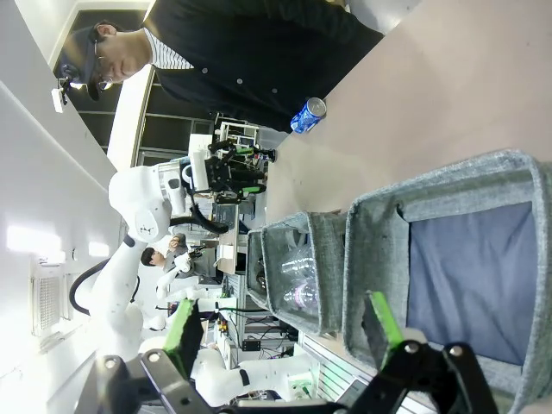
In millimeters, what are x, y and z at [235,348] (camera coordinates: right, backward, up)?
(-360, -2495, -1176)

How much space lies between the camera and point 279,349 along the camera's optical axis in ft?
8.26

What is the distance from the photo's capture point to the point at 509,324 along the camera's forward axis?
23.5 centimetres

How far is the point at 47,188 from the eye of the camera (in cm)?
252.8

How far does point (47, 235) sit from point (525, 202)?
3.45 meters

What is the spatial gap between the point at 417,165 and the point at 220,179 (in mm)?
424

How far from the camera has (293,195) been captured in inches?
36.77

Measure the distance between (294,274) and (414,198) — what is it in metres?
0.45

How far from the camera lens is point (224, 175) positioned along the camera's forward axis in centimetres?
69.1

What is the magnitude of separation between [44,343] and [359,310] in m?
3.20

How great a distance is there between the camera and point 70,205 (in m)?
3.11

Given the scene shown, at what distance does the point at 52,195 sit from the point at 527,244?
11.546 feet

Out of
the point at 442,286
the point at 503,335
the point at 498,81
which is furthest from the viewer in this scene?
the point at 442,286

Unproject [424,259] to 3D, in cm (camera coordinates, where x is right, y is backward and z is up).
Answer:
(19.7, -37.9, -6.2)

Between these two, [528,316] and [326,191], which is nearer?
[528,316]

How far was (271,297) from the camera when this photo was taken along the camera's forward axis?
0.75m

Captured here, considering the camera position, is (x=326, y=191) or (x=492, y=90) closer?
(x=492, y=90)

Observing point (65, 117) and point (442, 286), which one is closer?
point (442, 286)

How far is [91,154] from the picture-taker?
371.5 centimetres

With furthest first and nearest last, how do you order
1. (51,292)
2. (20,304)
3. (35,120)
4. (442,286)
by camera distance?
(51,292)
(35,120)
(20,304)
(442,286)

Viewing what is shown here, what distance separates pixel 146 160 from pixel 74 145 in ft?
7.53

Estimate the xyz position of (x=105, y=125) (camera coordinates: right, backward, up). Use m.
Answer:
(-3.216, -5.074, 1.644)

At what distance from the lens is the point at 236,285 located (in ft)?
8.19
